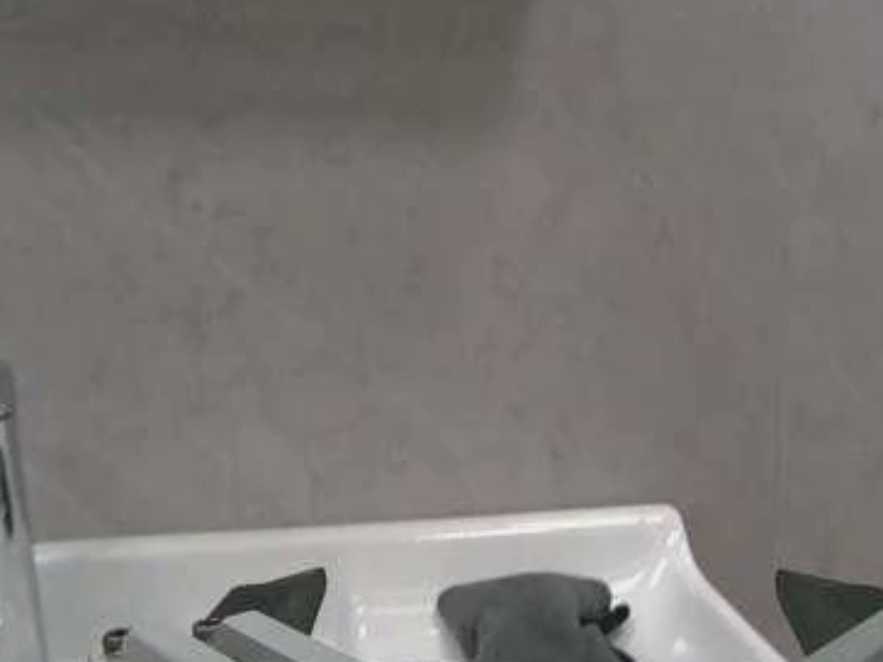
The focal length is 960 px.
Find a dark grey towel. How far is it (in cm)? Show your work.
Location: (526, 619)
Endpoints: (446, 623), (621, 623)
Apparent size = 621 − 446 = 175 px
Actual size ≈ 10.3 cm
Distance from the camera = focal length × actual size ÷ apparent size = 960 × 10.3 ÷ 175 = 56.5 cm
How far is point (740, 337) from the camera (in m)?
0.64
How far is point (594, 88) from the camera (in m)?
0.59
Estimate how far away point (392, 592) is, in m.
0.58
